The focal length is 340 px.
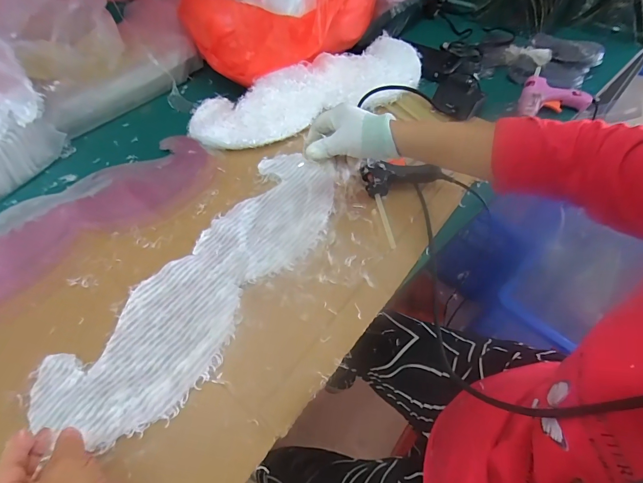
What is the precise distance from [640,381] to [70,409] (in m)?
0.469

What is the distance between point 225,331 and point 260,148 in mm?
314

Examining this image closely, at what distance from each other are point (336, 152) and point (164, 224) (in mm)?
269

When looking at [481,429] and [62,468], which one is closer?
[62,468]

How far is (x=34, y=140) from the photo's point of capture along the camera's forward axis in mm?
546

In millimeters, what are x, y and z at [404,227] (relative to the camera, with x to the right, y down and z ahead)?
(115, -20, 475)

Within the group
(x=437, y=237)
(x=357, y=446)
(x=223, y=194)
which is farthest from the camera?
(x=357, y=446)

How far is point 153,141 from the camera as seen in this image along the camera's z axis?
0.612 meters

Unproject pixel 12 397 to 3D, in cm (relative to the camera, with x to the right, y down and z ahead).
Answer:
(-33.0, 16.6, 36.6)

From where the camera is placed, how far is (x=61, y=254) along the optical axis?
46.7 cm

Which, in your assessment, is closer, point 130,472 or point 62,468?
point 62,468

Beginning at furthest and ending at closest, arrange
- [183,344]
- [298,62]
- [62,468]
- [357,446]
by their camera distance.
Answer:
1. [357,446]
2. [298,62]
3. [183,344]
4. [62,468]

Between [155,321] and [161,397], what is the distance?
3.48 inches

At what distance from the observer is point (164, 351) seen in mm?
382

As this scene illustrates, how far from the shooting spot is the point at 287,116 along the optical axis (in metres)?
0.582

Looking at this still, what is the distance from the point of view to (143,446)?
334 millimetres

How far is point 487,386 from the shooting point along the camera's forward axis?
0.396m

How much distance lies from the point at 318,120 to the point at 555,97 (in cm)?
47.5

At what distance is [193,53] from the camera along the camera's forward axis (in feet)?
2.293

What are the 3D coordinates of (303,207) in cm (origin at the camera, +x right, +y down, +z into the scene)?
(-2.6, -4.8, 48.7)

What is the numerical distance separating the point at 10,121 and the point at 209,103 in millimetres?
291

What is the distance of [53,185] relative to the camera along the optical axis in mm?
557

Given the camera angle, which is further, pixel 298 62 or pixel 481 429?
pixel 298 62
